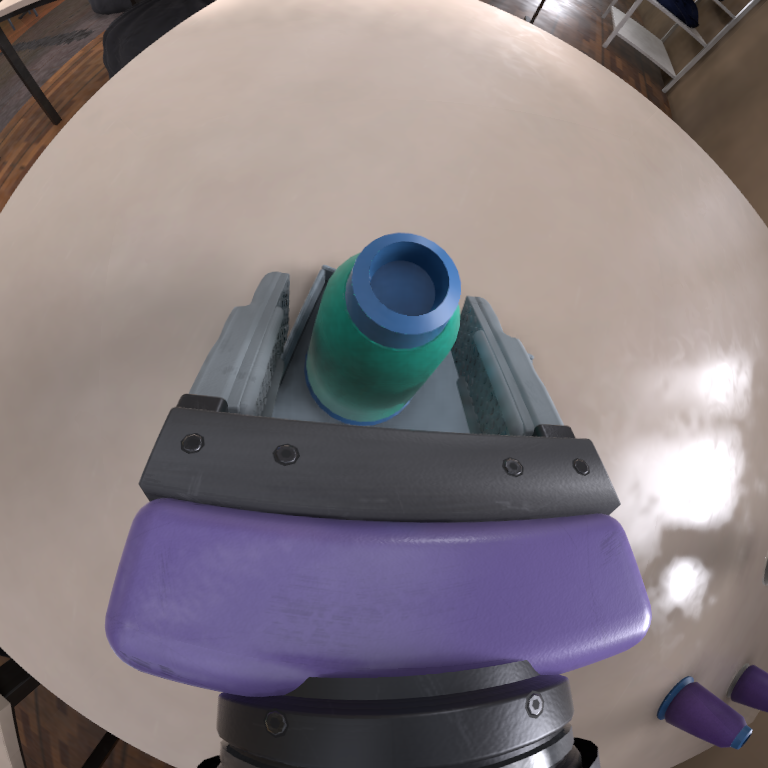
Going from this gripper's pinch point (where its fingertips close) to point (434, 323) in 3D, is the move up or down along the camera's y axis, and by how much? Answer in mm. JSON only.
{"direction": "down", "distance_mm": 18}

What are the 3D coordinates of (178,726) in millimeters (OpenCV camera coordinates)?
(-148, 246, 145)

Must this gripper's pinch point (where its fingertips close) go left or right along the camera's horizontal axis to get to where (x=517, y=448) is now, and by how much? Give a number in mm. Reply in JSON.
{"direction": "right", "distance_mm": 31}

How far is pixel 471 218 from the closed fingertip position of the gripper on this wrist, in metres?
0.123

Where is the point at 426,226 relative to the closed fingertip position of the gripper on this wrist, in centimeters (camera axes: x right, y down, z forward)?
(3.1, -6.9, 6.4)

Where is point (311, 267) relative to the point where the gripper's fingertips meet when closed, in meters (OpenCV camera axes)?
(-0.038, -0.037, 0.050)

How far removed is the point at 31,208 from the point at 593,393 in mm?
465

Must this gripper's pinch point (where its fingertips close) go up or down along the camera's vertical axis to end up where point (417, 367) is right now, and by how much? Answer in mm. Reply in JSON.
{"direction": "down", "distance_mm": 26}

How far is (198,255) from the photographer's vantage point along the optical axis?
19.1 cm

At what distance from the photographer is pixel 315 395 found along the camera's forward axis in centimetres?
18.4

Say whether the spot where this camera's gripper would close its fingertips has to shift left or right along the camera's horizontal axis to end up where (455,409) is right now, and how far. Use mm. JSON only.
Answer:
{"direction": "right", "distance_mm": 43}

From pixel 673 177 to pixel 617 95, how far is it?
133mm

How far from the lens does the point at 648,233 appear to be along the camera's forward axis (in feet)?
0.822

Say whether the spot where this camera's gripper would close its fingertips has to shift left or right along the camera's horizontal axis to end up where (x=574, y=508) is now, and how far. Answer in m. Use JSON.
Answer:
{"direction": "right", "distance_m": 0.041}

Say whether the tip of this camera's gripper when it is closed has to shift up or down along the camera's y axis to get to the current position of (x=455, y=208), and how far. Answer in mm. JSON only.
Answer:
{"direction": "up", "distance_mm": 87}

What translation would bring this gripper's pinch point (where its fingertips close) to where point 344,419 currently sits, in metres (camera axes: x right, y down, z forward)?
(-0.017, 0.049, 0.035)

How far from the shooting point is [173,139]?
0.198 metres

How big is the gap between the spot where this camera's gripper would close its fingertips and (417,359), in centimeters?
6.6

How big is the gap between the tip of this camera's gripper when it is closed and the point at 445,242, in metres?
0.097

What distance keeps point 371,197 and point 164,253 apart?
0.449 ft
